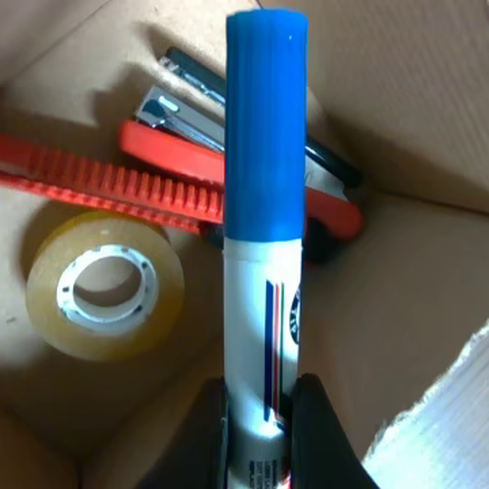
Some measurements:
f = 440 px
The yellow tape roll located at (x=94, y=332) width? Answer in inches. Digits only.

2.2

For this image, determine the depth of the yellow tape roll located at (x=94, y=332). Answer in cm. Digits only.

16.8

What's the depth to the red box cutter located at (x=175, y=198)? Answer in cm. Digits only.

15.4

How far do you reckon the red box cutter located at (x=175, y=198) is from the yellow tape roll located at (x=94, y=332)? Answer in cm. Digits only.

6.1

